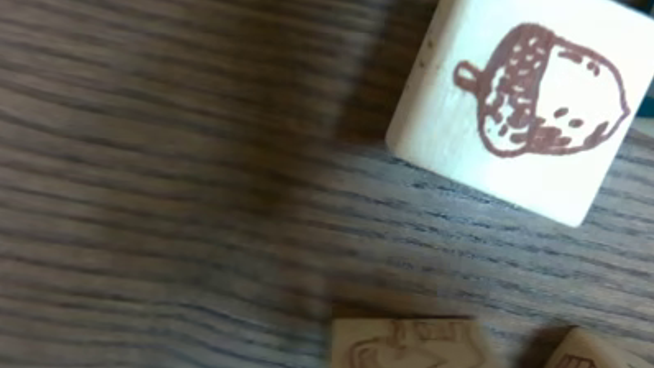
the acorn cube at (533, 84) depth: 7.2 cm
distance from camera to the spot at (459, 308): 10.9 cm
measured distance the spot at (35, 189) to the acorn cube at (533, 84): 9.5 cm
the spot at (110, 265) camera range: 11.2 cm
